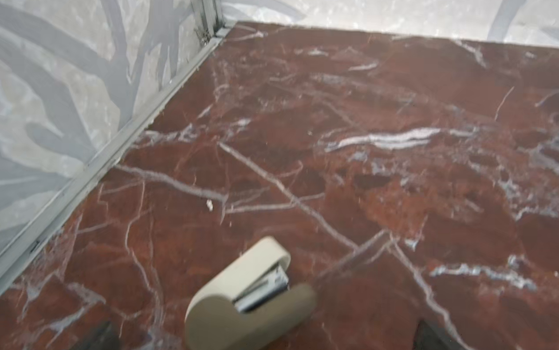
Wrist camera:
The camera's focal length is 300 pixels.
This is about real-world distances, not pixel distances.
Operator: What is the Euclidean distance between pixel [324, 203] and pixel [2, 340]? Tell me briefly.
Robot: Close to 20.6 centimeters.
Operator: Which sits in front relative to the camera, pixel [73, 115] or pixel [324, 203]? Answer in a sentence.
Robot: It looks like pixel [324, 203] is nearer.
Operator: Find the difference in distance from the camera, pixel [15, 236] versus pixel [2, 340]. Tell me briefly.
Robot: 9.7 centimeters behind.
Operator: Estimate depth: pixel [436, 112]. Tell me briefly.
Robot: About 27.5 centimeters from the camera.
